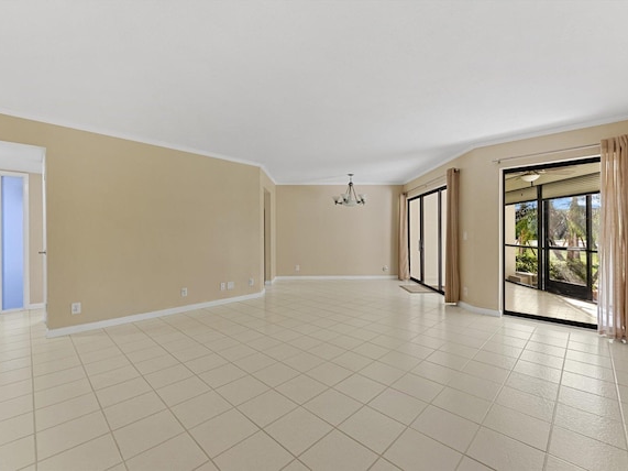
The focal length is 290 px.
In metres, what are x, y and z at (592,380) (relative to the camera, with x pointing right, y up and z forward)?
(2.41, -1.25, 2.49)

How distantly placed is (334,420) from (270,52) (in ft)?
8.87

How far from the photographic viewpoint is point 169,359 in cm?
298

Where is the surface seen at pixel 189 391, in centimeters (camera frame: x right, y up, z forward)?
(-100, -126, 237)

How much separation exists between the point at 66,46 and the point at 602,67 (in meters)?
4.28

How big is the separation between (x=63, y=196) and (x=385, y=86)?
13.2ft

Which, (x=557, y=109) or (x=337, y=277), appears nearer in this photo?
(x=557, y=109)

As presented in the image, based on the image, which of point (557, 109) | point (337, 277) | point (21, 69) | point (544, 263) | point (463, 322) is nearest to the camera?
point (21, 69)

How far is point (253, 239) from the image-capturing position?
5685 mm

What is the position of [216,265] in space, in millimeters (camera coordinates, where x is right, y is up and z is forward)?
(-1717, -531, 5139)

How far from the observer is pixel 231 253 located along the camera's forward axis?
5354 millimetres

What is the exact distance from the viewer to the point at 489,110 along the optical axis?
329cm

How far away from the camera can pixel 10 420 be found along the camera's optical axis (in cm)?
203

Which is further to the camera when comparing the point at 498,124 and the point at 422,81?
the point at 498,124

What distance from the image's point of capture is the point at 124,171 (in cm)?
416

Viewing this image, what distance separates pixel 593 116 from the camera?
3.42 metres

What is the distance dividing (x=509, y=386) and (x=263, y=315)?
326 centimetres

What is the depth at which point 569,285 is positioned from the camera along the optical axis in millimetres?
5550

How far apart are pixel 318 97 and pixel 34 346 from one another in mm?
4219

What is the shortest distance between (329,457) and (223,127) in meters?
3.69

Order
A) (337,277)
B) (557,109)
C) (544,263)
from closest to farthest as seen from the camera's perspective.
(557,109), (544,263), (337,277)

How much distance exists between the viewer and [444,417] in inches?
78.2

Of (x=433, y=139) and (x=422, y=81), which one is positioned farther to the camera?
(x=433, y=139)
